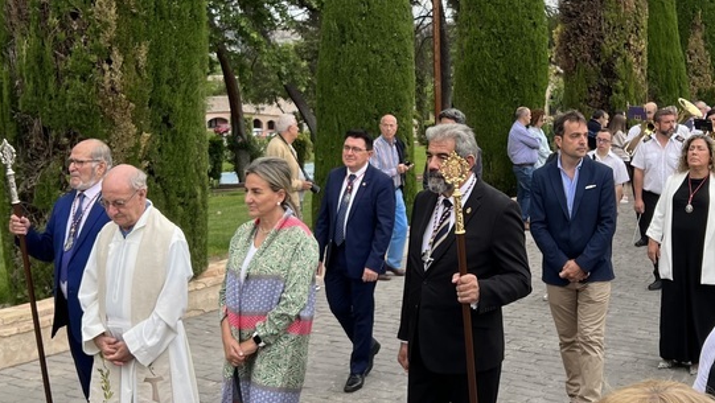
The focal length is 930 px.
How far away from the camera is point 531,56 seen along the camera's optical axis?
16.7m

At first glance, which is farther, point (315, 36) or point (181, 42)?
point (315, 36)

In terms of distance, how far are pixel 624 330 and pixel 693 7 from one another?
17.9m

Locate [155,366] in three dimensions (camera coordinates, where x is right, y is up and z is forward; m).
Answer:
(-1.04, -0.85, 5.02)

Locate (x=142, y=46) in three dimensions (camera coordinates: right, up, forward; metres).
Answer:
(-2.19, 1.59, 9.67)

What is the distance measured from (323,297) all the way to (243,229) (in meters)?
6.04

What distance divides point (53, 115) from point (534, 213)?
16.7 ft

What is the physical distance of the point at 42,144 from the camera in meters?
9.52

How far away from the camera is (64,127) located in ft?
31.0

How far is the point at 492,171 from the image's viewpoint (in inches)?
662

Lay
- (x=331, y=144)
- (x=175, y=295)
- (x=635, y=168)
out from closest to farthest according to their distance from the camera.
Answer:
(x=175, y=295) < (x=635, y=168) < (x=331, y=144)

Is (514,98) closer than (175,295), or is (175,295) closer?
(175,295)

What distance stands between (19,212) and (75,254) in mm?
628

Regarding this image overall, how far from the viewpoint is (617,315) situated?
31.8 feet

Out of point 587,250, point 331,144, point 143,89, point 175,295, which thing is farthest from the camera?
point 331,144

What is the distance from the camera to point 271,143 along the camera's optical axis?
1134 centimetres

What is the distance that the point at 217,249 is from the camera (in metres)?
14.3

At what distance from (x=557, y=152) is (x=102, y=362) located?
3.67m

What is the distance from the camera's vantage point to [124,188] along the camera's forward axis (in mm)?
4908

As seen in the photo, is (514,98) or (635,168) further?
(514,98)

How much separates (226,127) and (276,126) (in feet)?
116

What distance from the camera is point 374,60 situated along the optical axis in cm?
1441

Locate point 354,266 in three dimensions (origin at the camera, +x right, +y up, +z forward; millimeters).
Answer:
(-15, -530, 7760)
